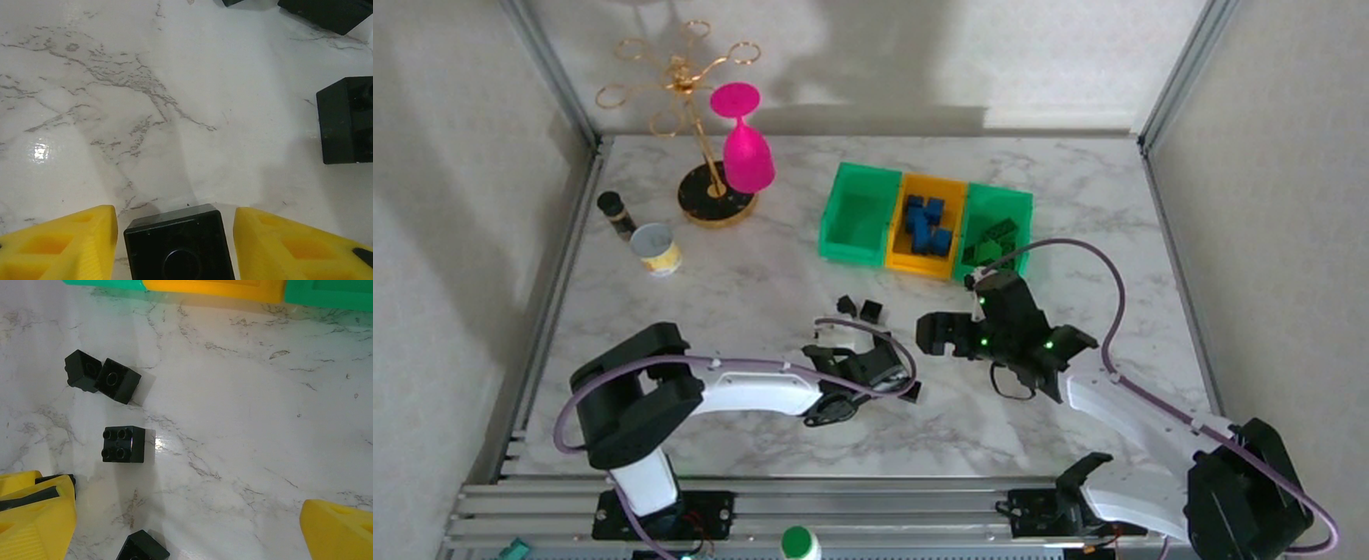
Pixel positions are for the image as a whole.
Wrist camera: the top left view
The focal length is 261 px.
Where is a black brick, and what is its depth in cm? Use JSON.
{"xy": [179, 252], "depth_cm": 8.0}
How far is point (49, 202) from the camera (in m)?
0.106
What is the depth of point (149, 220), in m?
0.094
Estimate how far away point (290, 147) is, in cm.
11.0
